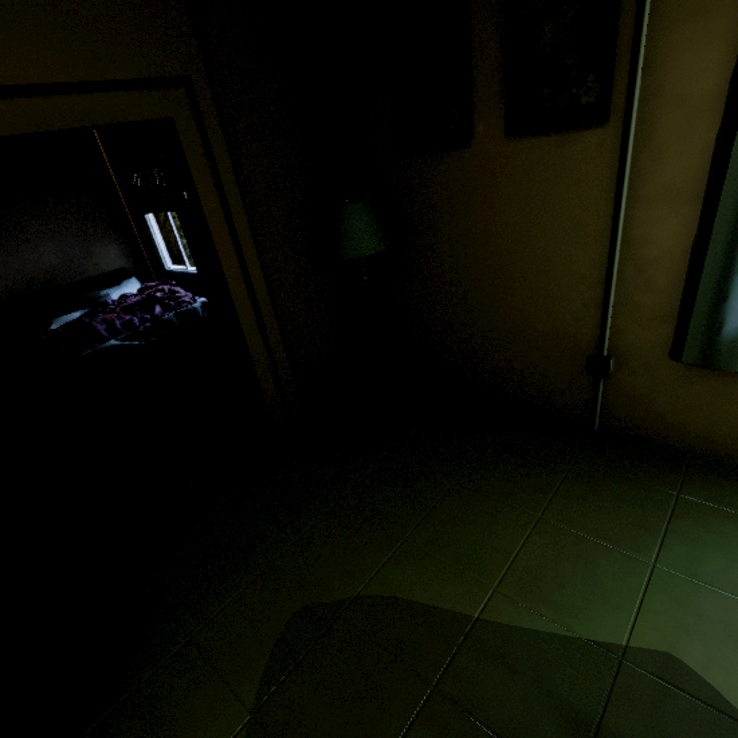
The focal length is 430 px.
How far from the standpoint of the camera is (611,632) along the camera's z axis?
1.69 meters

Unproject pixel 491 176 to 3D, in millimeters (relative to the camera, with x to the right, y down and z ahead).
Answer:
(692, -1093, 2528)

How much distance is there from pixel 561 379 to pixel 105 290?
18.0 ft

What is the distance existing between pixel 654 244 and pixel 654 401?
0.89 m

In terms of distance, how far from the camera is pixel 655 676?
1.53 meters

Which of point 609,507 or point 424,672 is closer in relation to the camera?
point 424,672

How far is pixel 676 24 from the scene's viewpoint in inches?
71.6

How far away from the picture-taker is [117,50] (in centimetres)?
203

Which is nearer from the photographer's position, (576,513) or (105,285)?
(576,513)

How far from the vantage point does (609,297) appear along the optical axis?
239 cm

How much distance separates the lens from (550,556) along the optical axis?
202 cm

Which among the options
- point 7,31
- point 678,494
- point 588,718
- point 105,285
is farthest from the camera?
point 105,285

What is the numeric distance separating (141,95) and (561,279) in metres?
2.41

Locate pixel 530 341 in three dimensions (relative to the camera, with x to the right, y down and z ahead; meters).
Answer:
(1.04, -0.17, 2.83)

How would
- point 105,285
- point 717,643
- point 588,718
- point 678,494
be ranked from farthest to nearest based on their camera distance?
point 105,285 → point 678,494 → point 717,643 → point 588,718

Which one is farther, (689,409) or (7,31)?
(689,409)

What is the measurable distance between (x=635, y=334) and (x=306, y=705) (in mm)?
2394

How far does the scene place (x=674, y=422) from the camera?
2485 millimetres

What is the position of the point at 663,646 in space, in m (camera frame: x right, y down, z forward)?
(1.11, 1.05, 1.62)

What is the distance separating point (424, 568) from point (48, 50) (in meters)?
2.85

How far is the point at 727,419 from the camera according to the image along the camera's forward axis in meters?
2.31

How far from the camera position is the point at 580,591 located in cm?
185

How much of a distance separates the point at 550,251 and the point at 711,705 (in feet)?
6.85
